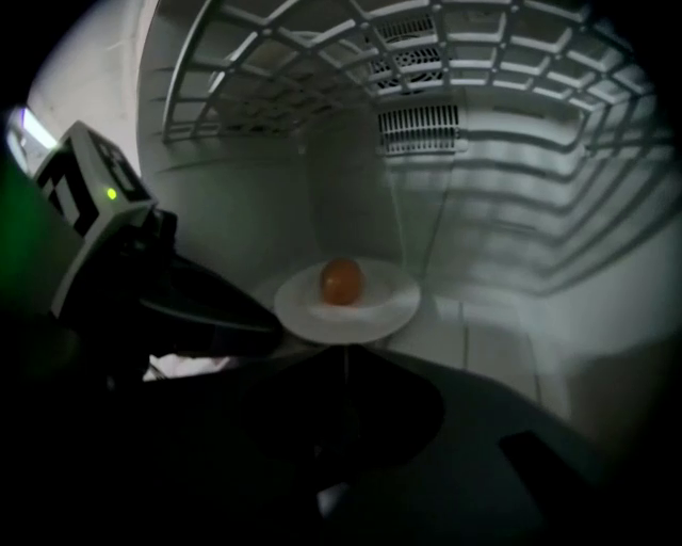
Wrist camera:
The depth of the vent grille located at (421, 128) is 4.9 inches.
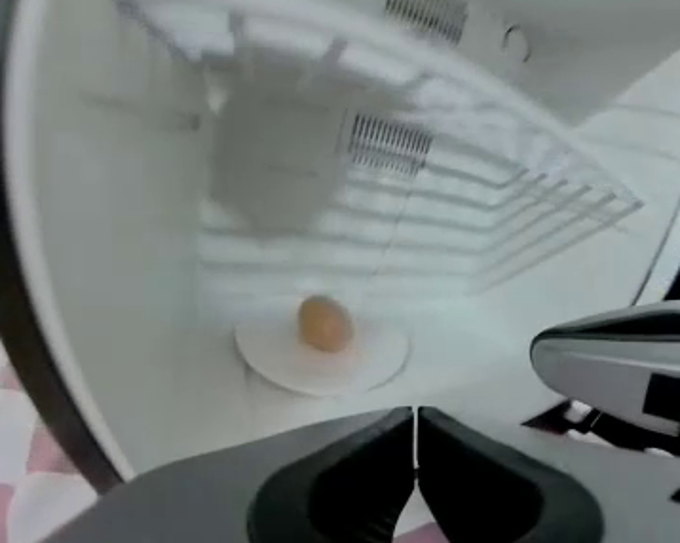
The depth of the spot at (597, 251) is 8.2 inches.
